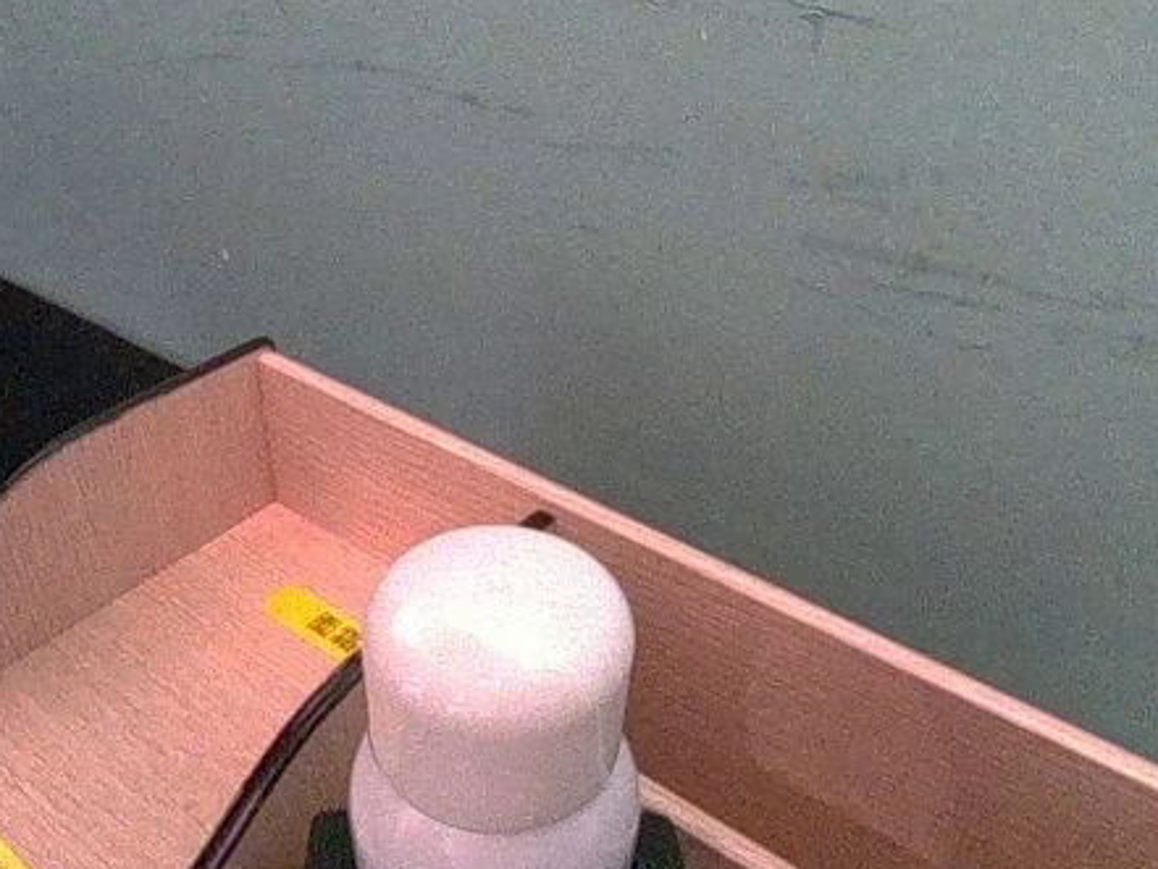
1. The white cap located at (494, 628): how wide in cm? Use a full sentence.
The width across the white cap located at (494, 628) works out to 3.2cm.
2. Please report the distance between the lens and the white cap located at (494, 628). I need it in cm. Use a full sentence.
The distance between the camera and the white cap located at (494, 628) comes out to 12.4cm.
